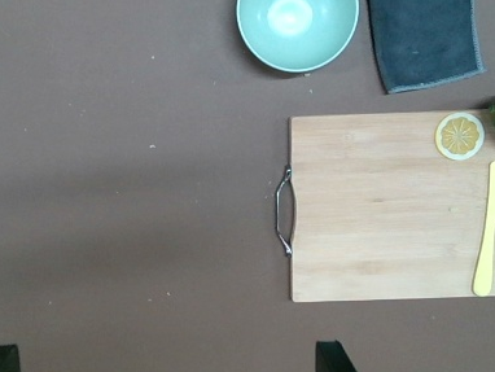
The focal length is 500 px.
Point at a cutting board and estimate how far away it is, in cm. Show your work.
Pixel: (388, 211)
Endpoints: (421, 113), (427, 297)
Size in pixels = √((427 - 421)² + (297 - 113)²) = 184 px
Real size ≈ 23.6 cm
Depth = focal length · real size / size in pixels = 500 · 23.6 / 184 = 64.1 cm
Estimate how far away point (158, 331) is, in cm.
66.0
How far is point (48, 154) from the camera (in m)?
0.624
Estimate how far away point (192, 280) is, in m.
0.648
